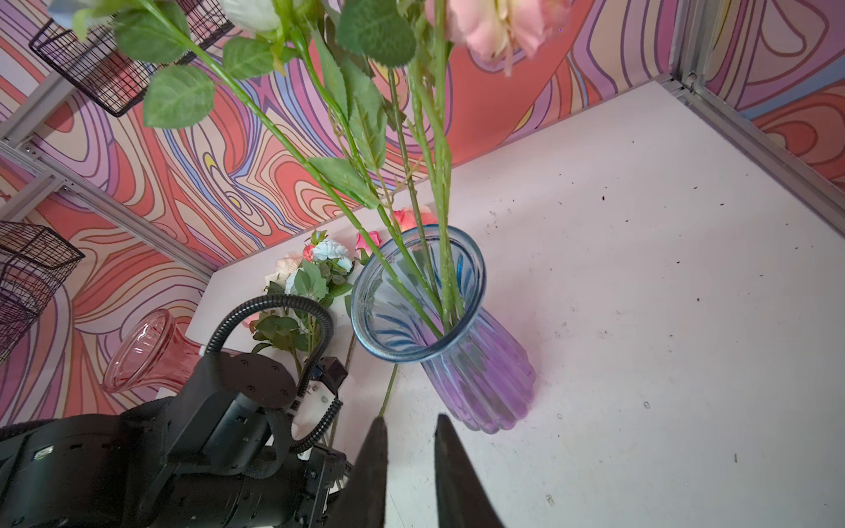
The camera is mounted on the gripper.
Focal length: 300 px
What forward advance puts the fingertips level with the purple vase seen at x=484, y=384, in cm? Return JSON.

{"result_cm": 11.9}

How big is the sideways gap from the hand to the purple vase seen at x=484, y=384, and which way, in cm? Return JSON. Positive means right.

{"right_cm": 7.0}

